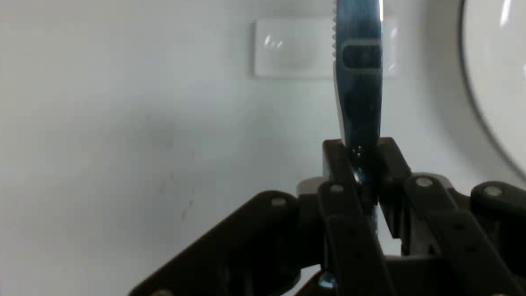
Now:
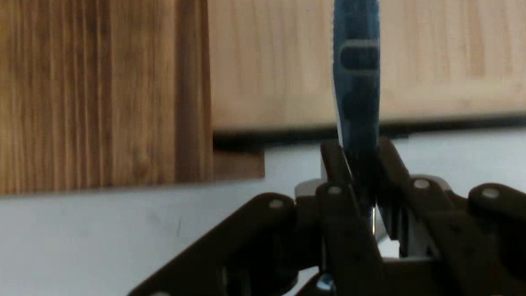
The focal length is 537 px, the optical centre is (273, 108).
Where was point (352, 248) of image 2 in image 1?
on the gripper
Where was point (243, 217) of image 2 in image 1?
on the gripper
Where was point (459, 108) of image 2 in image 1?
out of view
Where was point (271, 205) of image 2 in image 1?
on the gripper
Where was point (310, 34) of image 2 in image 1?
out of view
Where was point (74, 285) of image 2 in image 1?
out of view
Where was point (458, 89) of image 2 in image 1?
out of view
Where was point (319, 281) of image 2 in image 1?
on the gripper
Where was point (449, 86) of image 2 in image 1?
out of view
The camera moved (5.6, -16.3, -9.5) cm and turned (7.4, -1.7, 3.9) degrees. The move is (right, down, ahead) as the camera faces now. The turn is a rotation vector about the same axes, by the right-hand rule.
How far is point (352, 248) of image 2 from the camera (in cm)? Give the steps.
Same point in image 1: it moves with the camera, so can't triangulate
Estimated depth: about 11.2 cm
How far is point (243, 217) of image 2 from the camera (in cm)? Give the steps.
Same point in image 1: it moves with the camera, so can't triangulate
Estimated depth: about 13.7 cm
